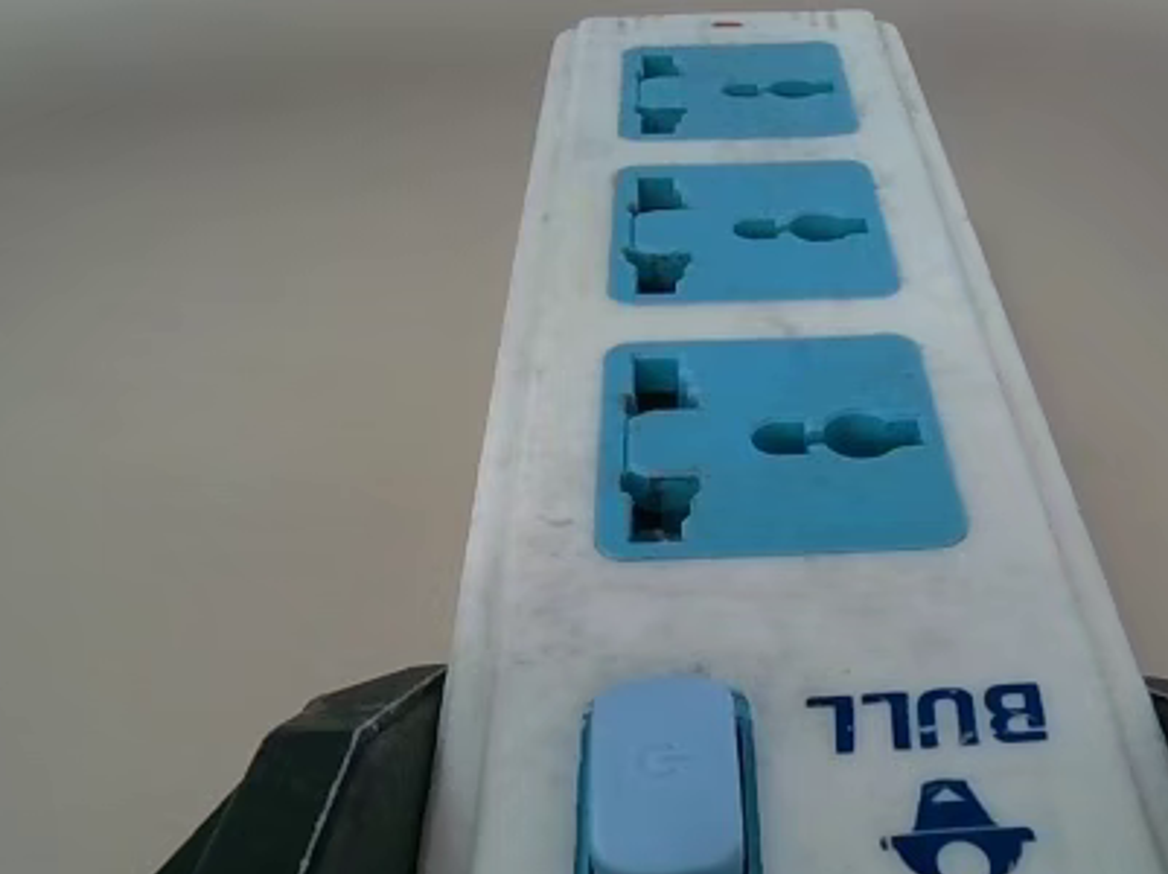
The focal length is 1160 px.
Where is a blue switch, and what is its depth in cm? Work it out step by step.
Position in the image: (668, 814)
Edge pixels: (581, 798), (750, 798)
Span in the image = 750 − 581 = 169 px
Real span ≈ 1.1 cm
Distance from the camera = focal length × real span ÷ span in the image = 1160 × 1.1 ÷ 169 = 7.6 cm
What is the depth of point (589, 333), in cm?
12.1
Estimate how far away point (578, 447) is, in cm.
10.8
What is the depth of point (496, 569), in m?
0.096
